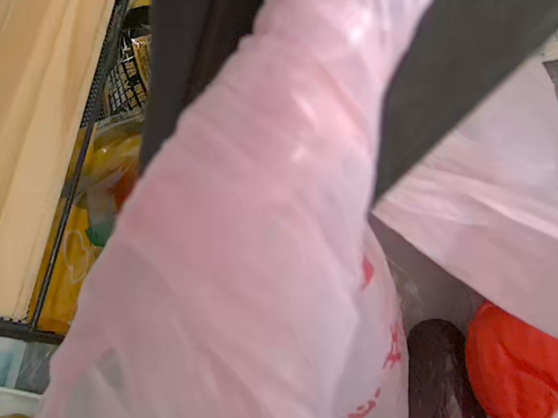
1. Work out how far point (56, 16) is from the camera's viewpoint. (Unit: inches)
Somewhere near 13 in.
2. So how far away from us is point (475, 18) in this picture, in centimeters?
That's 7 cm.
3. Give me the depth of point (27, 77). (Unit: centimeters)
It's about 33 cm away.
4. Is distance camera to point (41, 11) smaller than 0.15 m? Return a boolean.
false
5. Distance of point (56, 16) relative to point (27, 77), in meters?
About 0.04 m.
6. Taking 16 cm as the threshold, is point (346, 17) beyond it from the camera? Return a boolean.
false
